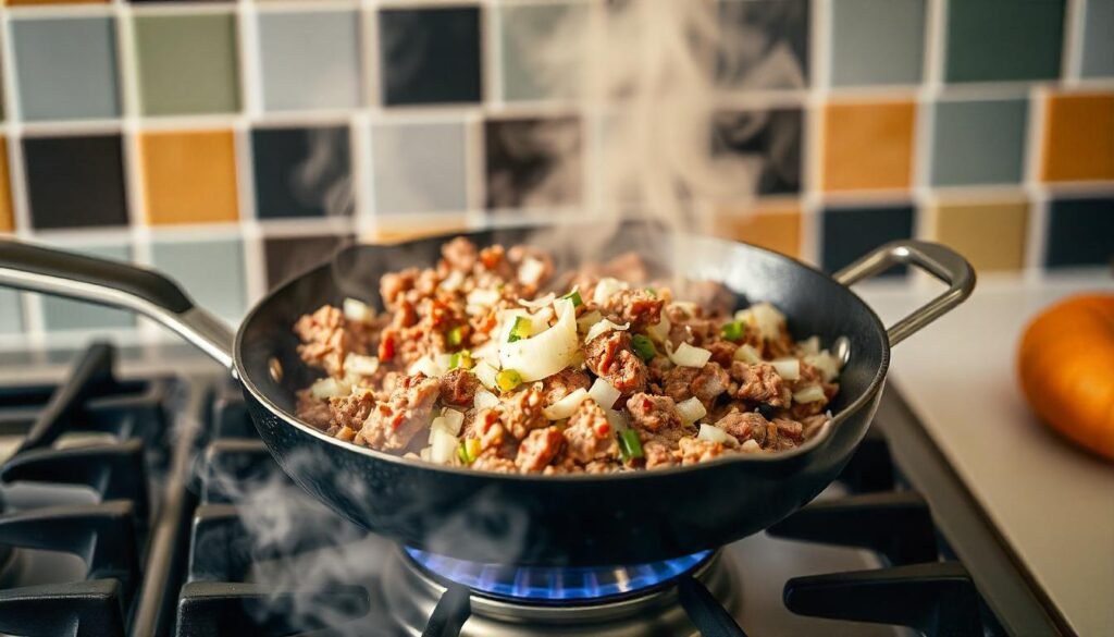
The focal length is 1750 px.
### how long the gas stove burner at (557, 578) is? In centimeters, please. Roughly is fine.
13 centimeters

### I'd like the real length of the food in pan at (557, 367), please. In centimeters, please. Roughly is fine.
24 centimeters

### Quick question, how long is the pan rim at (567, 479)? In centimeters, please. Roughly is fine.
26 centimeters

